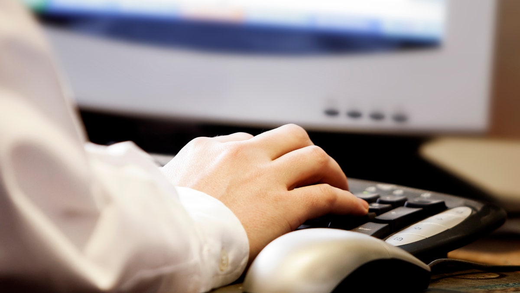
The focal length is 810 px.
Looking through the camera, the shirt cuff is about 63.4cm away.
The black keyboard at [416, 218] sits 78.5cm from the camera.
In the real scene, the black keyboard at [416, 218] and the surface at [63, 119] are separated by 37.9cm, point to point.
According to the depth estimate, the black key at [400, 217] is 76.0cm from the camera.
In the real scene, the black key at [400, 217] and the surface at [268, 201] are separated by 13.7cm, point to point.
